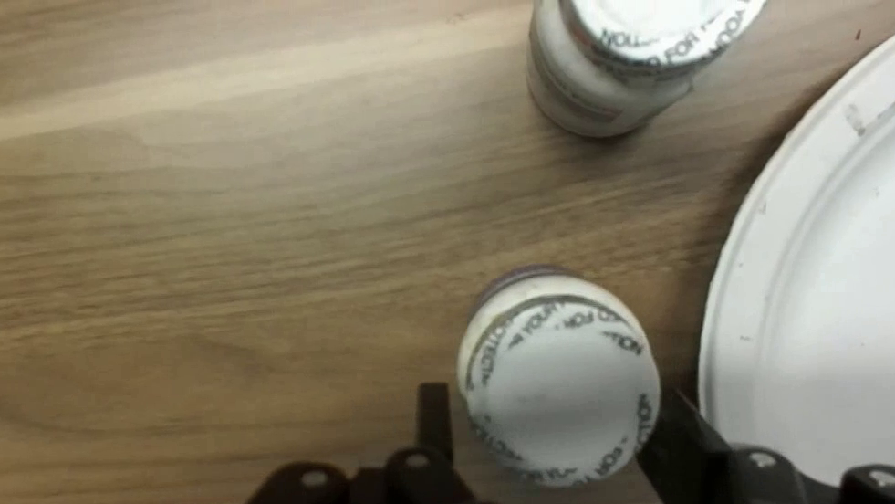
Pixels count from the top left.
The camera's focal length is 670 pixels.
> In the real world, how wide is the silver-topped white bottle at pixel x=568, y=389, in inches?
1.8 in.
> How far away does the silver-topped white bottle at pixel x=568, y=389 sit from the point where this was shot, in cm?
14.2 cm.
